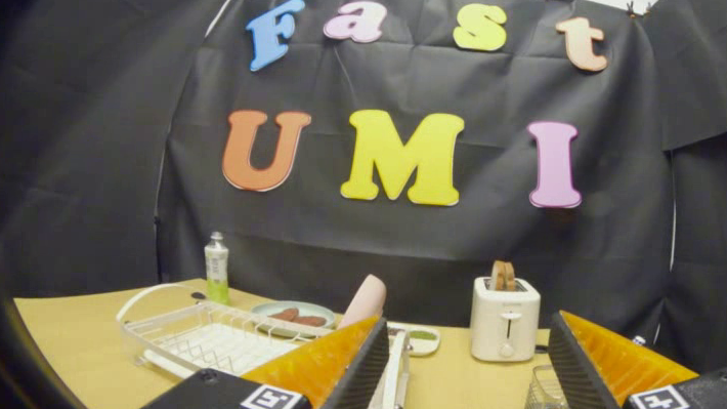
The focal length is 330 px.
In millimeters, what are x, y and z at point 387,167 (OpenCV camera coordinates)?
(69, -123, 967)

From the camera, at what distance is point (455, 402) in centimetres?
39.0

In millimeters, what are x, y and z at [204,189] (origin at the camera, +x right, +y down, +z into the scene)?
(-573, -51, 1057)

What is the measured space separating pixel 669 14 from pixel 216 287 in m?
1.742

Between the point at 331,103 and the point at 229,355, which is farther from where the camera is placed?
the point at 331,103

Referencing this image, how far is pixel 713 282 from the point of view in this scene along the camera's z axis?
469mm

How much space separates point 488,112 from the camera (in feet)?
3.054

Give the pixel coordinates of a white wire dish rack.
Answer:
[213, 338]

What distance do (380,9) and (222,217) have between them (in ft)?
3.270

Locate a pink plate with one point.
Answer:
(366, 299)

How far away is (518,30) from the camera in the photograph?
942mm

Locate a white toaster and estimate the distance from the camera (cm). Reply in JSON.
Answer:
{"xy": [505, 319], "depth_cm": 51.2}

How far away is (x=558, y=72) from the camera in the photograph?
0.885 metres

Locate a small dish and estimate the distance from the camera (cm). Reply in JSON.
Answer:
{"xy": [423, 339], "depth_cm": 65.0}

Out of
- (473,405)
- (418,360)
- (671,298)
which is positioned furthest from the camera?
(671,298)

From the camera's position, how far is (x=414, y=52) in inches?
39.36

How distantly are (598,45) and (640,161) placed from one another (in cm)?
54.9

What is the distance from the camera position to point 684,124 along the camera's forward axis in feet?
2.041

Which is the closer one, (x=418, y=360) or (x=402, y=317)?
(x=418, y=360)

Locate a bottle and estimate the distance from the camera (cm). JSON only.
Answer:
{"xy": [215, 268], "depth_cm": 72.3}

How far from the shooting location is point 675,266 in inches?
25.61

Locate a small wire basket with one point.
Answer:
(547, 408)

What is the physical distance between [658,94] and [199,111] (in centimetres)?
167.8
